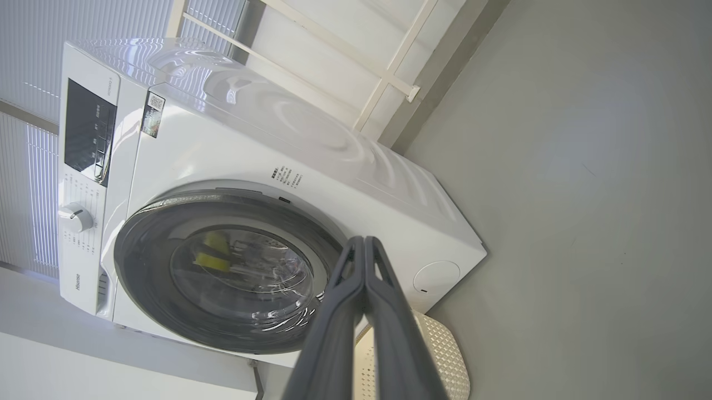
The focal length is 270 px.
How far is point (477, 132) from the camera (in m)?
0.808
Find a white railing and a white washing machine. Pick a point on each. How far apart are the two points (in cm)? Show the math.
White railing: at (381, 71), depth ≈ 106.8 cm
White washing machine: at (223, 186), depth ≈ 43.5 cm
Difference in the image plane ≈ 57.6 cm
Depth difference = 106.8 − 43.5 = 63.3 cm
Distance = √(difference in the image plane² + depth difference²) = √(57.6² + 63.3²) = 85.6 cm
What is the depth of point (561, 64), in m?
0.625
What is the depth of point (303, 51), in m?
1.064
